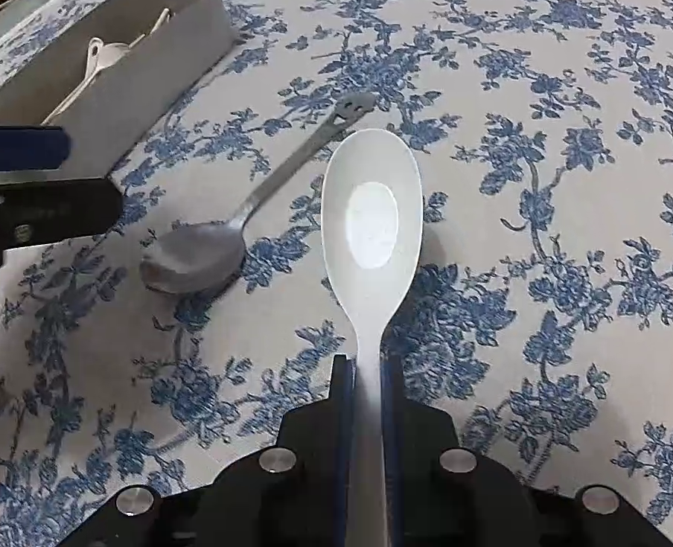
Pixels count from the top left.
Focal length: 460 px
- how far away is the spot at pixel 155,333 from the camera in this shot
A) 322 mm
B) 546 mm
C) 189 mm
D) 111 mm
- C
- Checking: how far is the spot at pixel 557,465 from my camera right now?
A) 83 mm
B) 138 mm
- B
- Order the spot at pixel 526,118 and the spot at pixel 374,308 by distance to the camera: which is closest?
A) the spot at pixel 374,308
B) the spot at pixel 526,118
- A
- Is the spot at pixel 427,81 farther from the camera than the spot at pixel 17,196?
A) No
B) Yes
- B
